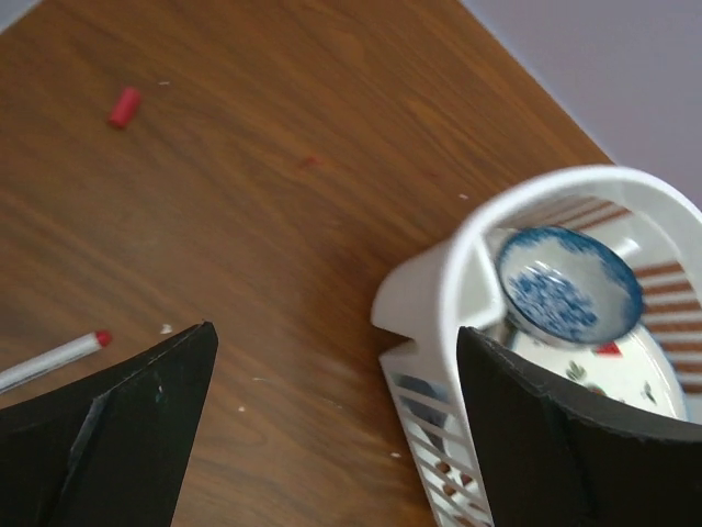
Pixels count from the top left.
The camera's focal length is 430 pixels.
The point at <456, 111> sits 0.479 m from the camera.
The point at <88, 439> has a depth from the camera of 0.076 m.
The distance from the camera to the point at <326, 328> is 0.384 m.
The vector from the point at <167, 65> to the point at <158, 161> has a length of 0.086 m.
Of the point at <342, 27> and the point at <158, 161>, the one sitting further away is the point at <342, 27>.
The distance from the camera to the point at <167, 65> is 0.359 m.
From the lens, the point at <240, 492> is about 0.338 m away.
